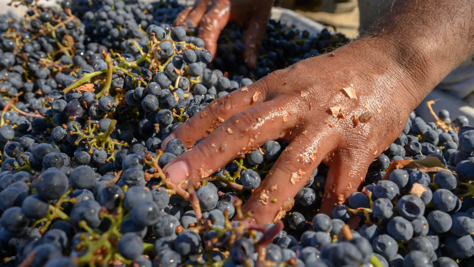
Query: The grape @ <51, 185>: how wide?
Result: 15 mm
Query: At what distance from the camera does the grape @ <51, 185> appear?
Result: 151 mm
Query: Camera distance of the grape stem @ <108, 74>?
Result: 229 mm
